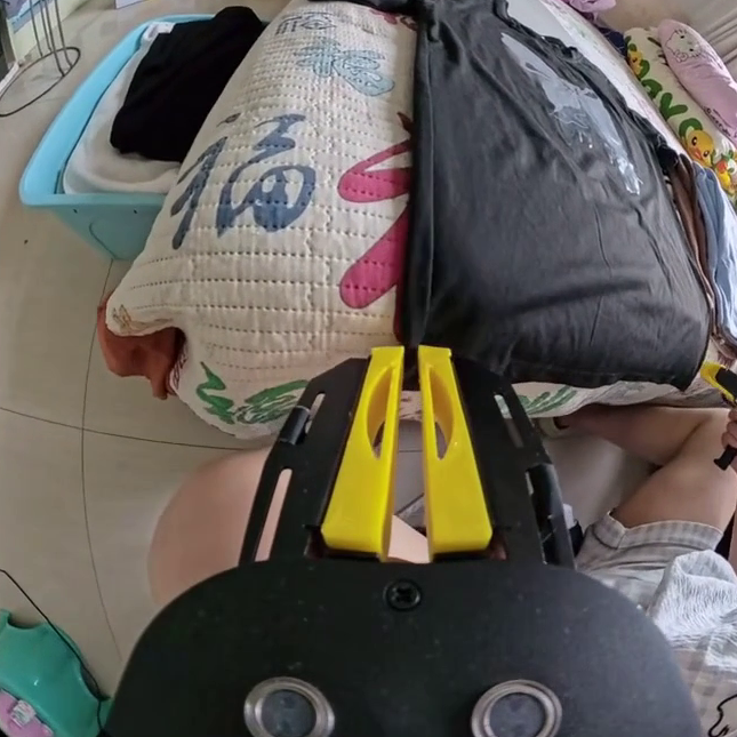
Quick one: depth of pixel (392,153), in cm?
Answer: roughly 20.6cm
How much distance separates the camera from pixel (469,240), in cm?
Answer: roughly 20.4cm
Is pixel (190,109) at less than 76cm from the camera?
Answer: yes
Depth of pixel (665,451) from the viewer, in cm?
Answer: roughly 51.4cm
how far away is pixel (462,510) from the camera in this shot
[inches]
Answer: roughly 2.6in
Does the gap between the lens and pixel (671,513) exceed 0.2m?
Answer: yes
